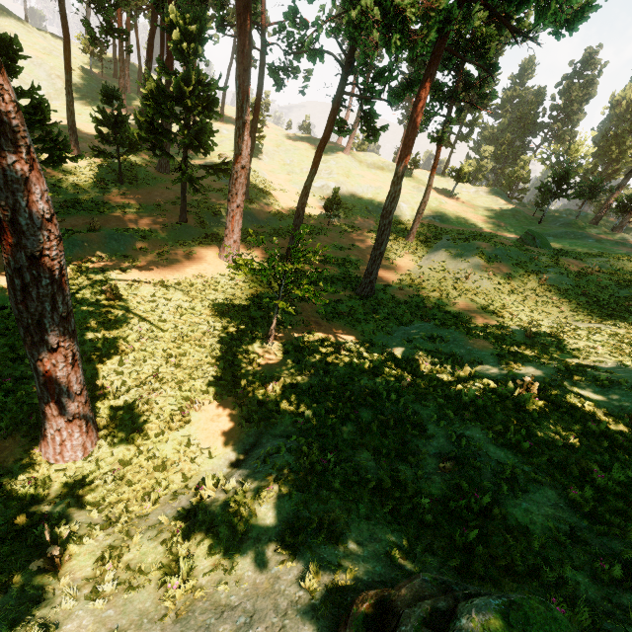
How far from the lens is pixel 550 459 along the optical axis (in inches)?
295

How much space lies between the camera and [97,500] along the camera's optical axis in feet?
24.3

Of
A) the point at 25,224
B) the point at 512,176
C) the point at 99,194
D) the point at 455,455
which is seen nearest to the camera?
the point at 25,224

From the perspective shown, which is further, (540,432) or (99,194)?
(99,194)

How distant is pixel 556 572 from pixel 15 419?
1310 centimetres

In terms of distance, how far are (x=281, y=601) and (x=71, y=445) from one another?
6.57 metres

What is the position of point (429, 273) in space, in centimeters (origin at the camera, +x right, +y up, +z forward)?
(857, 325, 2394)

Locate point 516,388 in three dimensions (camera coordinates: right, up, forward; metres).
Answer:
(6.63, -2.40, 10.43)

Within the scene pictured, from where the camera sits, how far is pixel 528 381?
1021cm

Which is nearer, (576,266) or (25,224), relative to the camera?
(25,224)

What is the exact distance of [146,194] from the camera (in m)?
24.3

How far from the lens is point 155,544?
6293 millimetres

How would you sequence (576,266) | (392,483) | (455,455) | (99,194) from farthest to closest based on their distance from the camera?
1. (576,266)
2. (99,194)
3. (455,455)
4. (392,483)

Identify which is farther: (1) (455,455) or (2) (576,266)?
(2) (576,266)

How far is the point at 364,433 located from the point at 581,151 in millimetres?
65913

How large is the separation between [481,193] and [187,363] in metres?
56.0

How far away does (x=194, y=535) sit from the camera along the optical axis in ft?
20.9

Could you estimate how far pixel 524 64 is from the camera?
6650 centimetres

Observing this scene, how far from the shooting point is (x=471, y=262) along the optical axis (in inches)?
950

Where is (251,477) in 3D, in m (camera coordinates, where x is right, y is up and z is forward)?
(-1.54, -3.85, 7.54)

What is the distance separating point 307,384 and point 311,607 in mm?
7320

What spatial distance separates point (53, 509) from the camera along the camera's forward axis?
698cm

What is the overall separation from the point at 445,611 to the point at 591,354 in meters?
14.2
